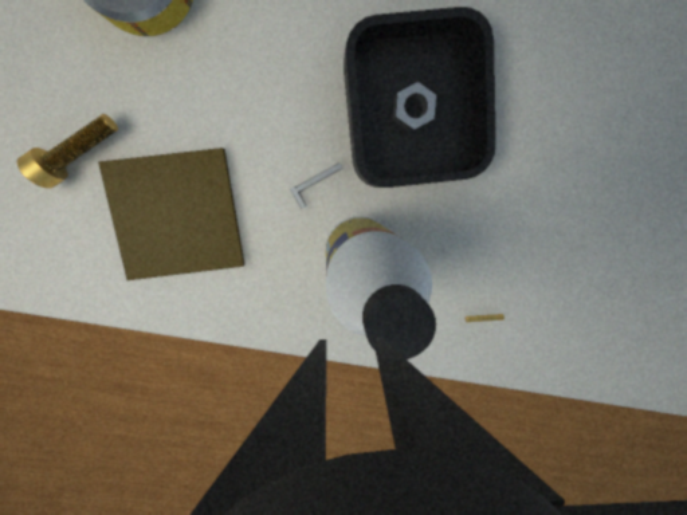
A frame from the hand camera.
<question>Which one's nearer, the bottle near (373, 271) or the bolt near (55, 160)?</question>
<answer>the bottle</answer>
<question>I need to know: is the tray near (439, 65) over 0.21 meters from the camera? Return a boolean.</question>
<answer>true</answer>
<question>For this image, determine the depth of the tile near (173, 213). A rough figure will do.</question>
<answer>around 0.31 meters</answer>
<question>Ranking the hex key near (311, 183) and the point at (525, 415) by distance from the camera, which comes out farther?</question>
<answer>the point at (525, 415)</answer>
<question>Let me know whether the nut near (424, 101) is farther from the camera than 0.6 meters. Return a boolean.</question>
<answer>false</answer>
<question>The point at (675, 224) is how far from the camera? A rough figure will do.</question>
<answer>around 0.35 meters</answer>
